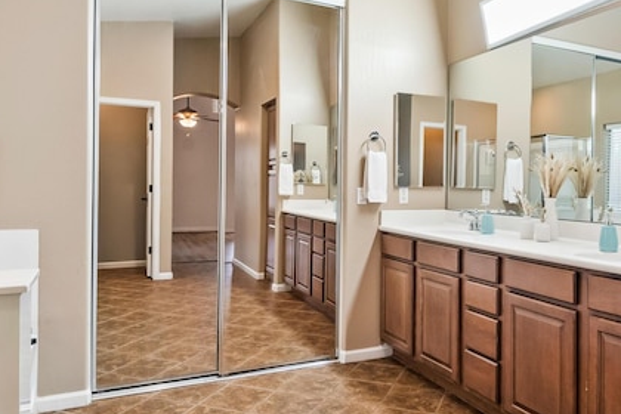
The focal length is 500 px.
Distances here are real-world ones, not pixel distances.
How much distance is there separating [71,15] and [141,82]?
0.50m

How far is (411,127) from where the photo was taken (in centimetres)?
354

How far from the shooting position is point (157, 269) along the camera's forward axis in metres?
3.24

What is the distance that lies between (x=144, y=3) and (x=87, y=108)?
29.2 inches

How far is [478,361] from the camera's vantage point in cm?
249

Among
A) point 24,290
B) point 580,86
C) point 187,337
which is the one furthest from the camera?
point 187,337

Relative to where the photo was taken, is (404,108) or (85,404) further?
(404,108)

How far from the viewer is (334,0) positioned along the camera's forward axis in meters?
3.32

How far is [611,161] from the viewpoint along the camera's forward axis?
241 centimetres

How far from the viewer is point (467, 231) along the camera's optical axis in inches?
128

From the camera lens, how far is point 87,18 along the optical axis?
9.06ft

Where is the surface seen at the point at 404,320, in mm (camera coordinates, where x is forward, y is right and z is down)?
(3178, 607, 723)

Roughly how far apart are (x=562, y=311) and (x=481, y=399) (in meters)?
0.80

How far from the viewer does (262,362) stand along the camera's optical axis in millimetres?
3306

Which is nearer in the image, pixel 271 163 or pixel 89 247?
pixel 89 247

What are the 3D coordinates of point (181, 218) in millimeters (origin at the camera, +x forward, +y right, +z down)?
(3272, -808, 67)

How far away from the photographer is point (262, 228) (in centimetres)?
353

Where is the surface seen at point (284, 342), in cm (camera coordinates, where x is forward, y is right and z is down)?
(352, -17, 93)

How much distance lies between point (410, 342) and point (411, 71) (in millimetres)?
1870

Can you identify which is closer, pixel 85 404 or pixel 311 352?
pixel 85 404

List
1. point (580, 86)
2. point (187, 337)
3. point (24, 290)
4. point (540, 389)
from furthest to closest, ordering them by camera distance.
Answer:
point (187, 337) > point (580, 86) > point (540, 389) > point (24, 290)

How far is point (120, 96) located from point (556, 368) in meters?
2.68

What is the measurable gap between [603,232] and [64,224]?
273 centimetres
